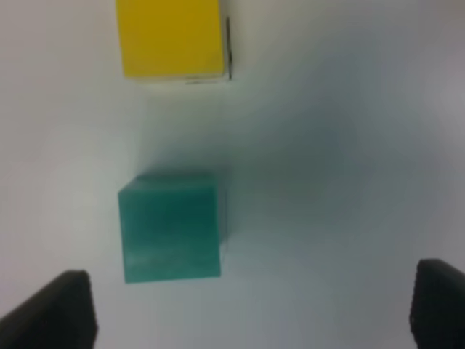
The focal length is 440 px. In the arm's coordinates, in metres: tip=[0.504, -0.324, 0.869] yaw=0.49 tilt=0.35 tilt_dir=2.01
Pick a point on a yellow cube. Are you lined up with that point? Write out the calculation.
Yellow cube: pixel (171, 36)
Spot straight below the gripper: (228, 227)
Error right in the picture: about -0.024 m
Error up in the picture: about 0.082 m
Picture right, in the arm's axes = (cos(yaw), sin(yaw)) = (cos(0.49), sin(0.49)) = (0.882, 0.471)
Picture up, in the arm's axes = (-sin(yaw), cos(yaw)) = (-0.471, 0.882)
Move = error right * picture right + error up * picture up = -0.024 * (0.882, 0.471) + 0.082 * (-0.471, 0.882) = (-0.060, 0.061) m
Target = tip + move = (0.504, -0.324) + (-0.060, 0.061) = (0.444, -0.263) m
Distance to move = sqrt((-0.060)^2 + 0.061^2) = 0.086 m
Lined up (within 0.02 m)? 0.086 >= 0.02, so no
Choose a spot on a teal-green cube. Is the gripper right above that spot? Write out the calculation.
Teal-green cube: pixel (171, 227)
Spot straight below the gripper: (228, 227)
Error right in the picture: about -0.025 m
Error up in the picture: about 0.004 m
Picture right, in the arm's axes = (cos(yaw), sin(yaw)) = (cos(0.49), sin(0.49)) = (0.882, 0.471)
Picture up, in the arm's axes = (-sin(yaw), cos(yaw)) = (-0.471, 0.882)
Move = error right * picture right + error up * picture up = -0.025 * (0.882, 0.471) + 0.004 * (-0.471, 0.882) = (-0.024, -0.008) m
Target = tip + move = (0.504, -0.324) + (-0.024, -0.008) = (0.480, -0.332) m
Distance to move = sqrt((-0.024)^2 + (-0.008)^2) = 0.025 m
Lined up (within 0.02 m)? 0.025 >= 0.02, so no
